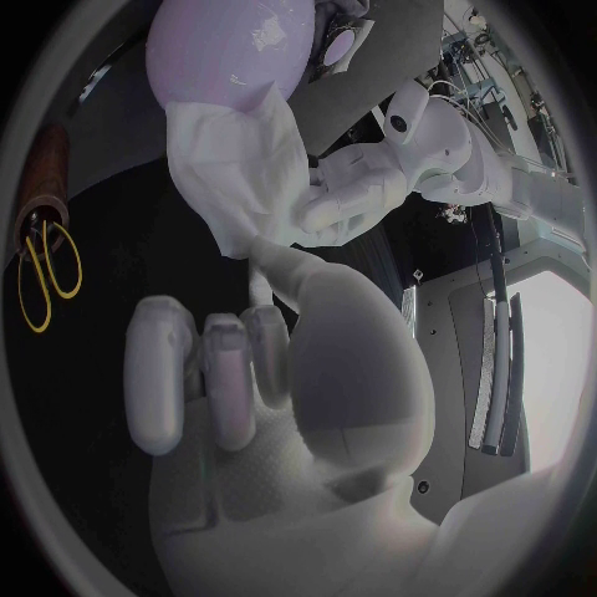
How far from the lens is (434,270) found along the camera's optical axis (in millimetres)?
2196

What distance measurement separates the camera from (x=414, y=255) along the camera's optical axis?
2.32 m

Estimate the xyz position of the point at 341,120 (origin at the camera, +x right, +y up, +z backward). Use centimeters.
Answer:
(17.0, 50.7, -45.5)

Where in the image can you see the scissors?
(39,327)

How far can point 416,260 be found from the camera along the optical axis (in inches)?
91.99

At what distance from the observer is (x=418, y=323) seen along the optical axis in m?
1.81

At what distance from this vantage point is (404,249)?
2.38 metres

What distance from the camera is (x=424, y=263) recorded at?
226.0cm

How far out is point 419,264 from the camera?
2.32 metres

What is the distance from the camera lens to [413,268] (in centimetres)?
240.4
